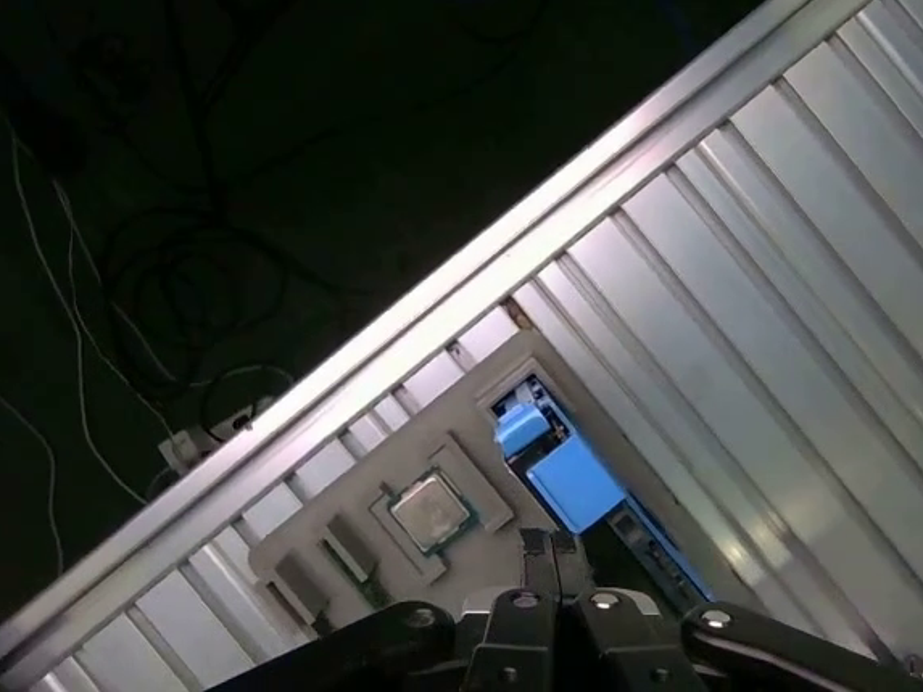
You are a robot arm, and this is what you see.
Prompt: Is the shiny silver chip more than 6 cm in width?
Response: no

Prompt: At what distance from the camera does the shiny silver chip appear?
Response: roughly 34.2 cm

